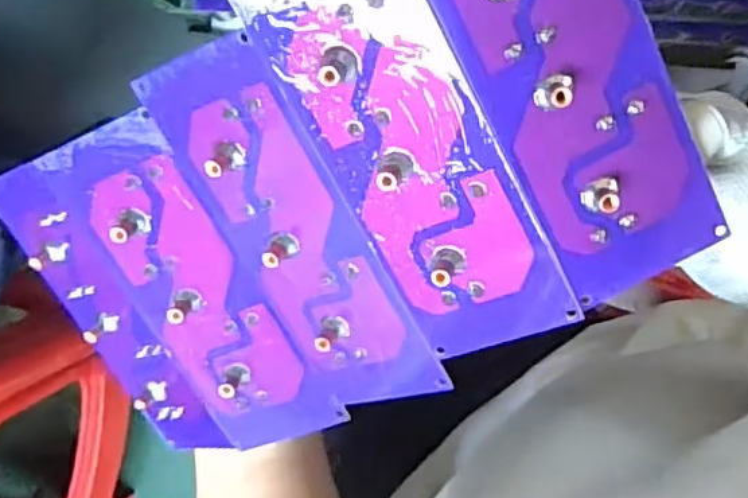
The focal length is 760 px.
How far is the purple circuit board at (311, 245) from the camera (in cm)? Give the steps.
Endpoints: (185, 55), (396, 397)
Physical size ~ 13.4 cm
Size in pixels = sqrt((396 - 185)**2 + (397 - 55)**2) = 402 px
Depth = focal length * physical size / size in pixels = 760 * 13.4 / 402 = 25.3 cm
